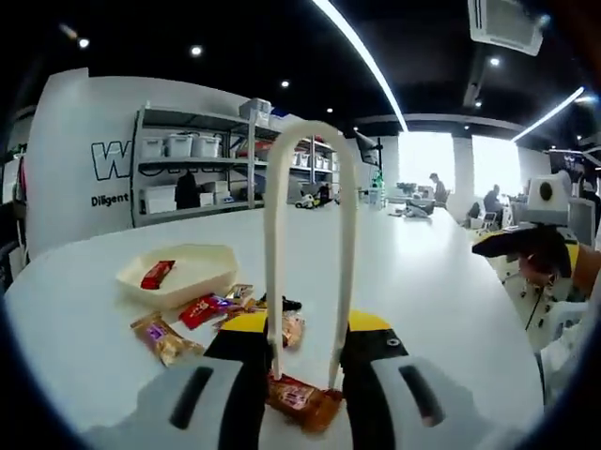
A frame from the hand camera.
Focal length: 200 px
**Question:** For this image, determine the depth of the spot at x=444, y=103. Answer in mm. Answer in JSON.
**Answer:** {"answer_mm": 2933}

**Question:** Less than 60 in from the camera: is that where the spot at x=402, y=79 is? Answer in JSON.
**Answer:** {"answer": false}

